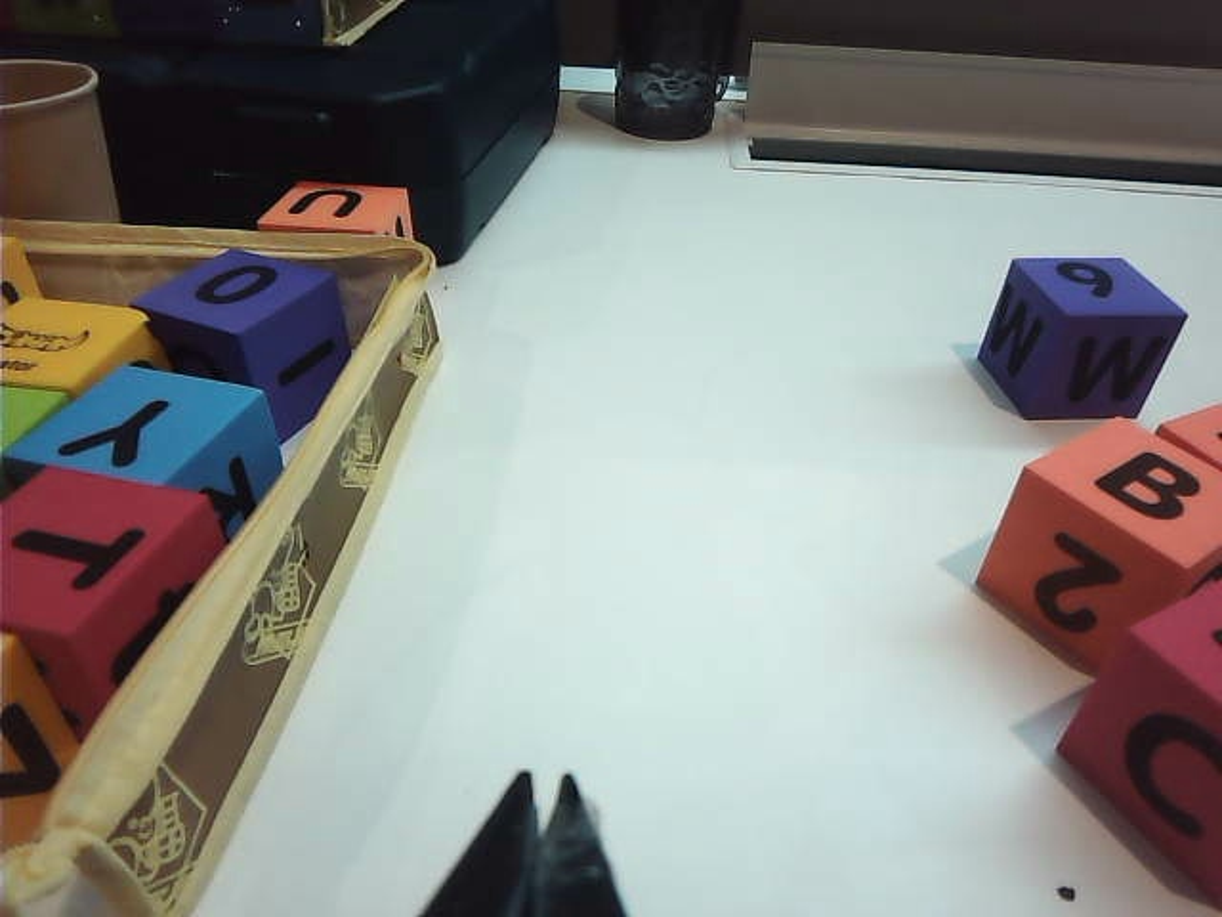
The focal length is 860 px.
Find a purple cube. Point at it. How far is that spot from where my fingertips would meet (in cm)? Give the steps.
Where the fingertips would meet: at (542, 808), depth ≈ 9.5 cm
Purple cube: at (1079, 335), depth ≈ 34.1 cm
Forward = object depth - fingertip depth = 34.1 - 9.5 = 24.6 cm
Right of the fingertips ≈ 18.6 cm
Down from the fingertips ≈ -8.7 cm
Straight-line distance = sqrt(forward^2 + right^2 + down^2) = sqrt(24.6^2 + 18.6^2 + (-8.7)^2) = 32.0 cm
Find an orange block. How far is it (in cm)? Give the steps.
Position in the image: (1110, 533)
Opposite edges: (1038, 635), (1179, 447)
Size in pixels = sqrt((1179 - 1038)^2 + (635 - 447)^2) = 235 px
Actual size ≈ 7.1 cm
Distance from the camera = focal length * actual size / size in pixels = 860 * 7.1 / 235 = 26.0 cm
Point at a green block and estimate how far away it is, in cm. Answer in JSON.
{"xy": [23, 405], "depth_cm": 26.3}
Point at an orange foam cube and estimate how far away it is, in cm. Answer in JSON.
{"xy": [41, 744], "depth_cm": 20.3}
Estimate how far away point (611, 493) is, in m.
0.319
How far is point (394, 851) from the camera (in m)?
0.211
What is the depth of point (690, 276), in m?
0.460
